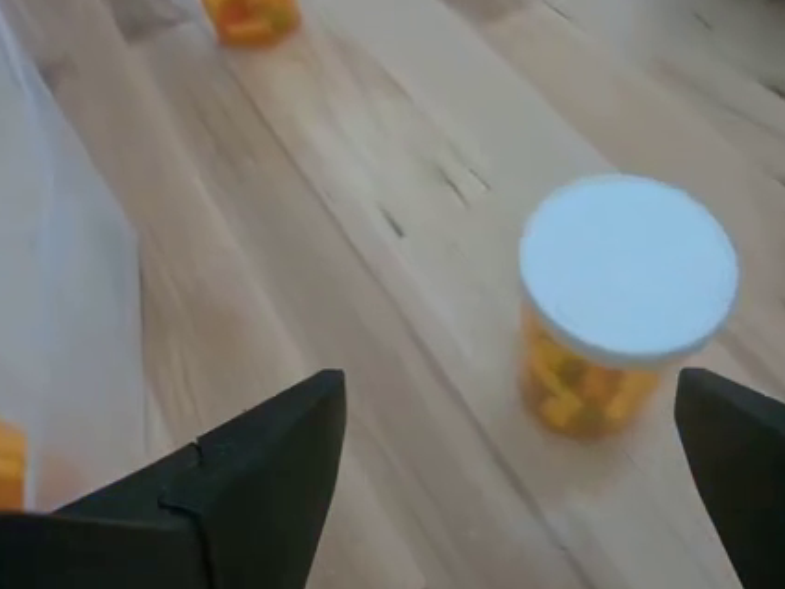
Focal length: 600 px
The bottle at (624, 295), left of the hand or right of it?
Right
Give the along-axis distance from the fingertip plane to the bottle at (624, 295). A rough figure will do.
2 centimeters
